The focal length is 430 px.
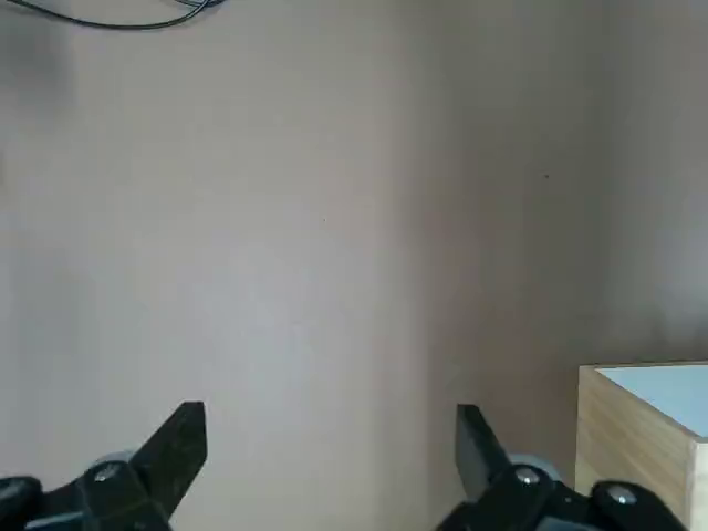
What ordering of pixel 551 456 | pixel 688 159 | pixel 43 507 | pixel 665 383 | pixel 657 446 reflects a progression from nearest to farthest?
pixel 43 507, pixel 657 446, pixel 665 383, pixel 688 159, pixel 551 456

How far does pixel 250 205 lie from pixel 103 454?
422mm

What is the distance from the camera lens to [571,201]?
563 mm

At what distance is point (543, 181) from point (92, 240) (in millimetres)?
606

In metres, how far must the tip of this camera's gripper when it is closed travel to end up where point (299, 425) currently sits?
0.49

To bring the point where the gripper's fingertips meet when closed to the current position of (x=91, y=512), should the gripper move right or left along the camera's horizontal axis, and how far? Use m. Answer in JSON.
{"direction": "left", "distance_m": 0.042}

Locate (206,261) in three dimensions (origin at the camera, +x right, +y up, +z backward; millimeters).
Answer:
(-201, 13, -578)

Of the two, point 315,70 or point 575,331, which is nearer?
point 315,70

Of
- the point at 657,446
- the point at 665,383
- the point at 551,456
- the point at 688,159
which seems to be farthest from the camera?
the point at 551,456

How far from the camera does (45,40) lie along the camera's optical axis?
1.771 feet

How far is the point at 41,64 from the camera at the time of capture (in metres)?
0.54

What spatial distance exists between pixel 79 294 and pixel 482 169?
570 mm

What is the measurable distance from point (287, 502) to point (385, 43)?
0.65m

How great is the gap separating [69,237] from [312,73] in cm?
39.1

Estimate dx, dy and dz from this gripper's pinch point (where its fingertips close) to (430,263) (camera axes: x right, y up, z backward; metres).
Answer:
(0.109, 0.061, -0.420)

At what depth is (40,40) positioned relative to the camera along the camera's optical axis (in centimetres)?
54.0

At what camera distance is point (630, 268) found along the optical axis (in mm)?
575

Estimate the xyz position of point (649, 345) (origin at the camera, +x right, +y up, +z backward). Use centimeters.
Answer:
(40.7, -10.3, -58.9)

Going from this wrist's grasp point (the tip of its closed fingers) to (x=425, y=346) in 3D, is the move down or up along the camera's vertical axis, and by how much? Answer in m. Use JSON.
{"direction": "down", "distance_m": 0.053}

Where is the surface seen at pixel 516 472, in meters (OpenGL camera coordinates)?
(0.036, -0.046, -0.097)

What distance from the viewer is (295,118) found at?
55.1 cm

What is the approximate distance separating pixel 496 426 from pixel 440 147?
15.53 inches

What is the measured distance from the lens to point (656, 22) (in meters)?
0.53

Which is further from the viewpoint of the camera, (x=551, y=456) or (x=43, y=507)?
(x=551, y=456)

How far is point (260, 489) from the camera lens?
62.4cm

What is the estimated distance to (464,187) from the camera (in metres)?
0.56
